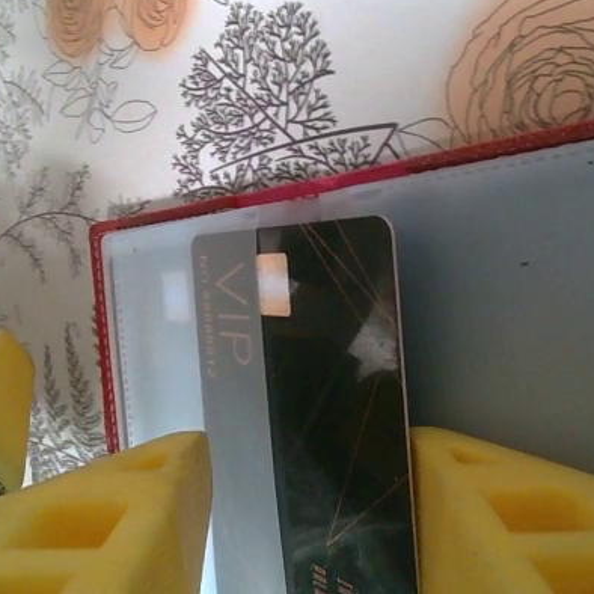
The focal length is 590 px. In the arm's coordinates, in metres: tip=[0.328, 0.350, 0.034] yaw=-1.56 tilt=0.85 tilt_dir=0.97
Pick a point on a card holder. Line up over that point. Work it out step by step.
Card holder: pixel (538, 278)
Spot straight below the gripper: (322, 450)
Error right in the picture ~ 0.031 m
Error up in the picture ~ 0.029 m
Picture right, in the arm's axes = (cos(yaw), sin(yaw)) = (cos(-1.56), sin(-1.56)) = (0.011, -1.000)
Picture up, in the arm's axes = (-sin(yaw), cos(yaw)) = (1.000, 0.011)
Move = error right * picture right + error up * picture up = 0.031 * (0.011, -1.000) + 0.029 * (1.000, 0.011) = (0.029, -0.031) m
New position = tip + move = (0.328, 0.350) + (0.029, -0.031) = (0.357, 0.319) m
Distance to move = sqrt(0.029**2 + (-0.031)**2) = 0.042 m
Lined up to begin with (within 0.02 m)? 0.042 >= 0.02, so no
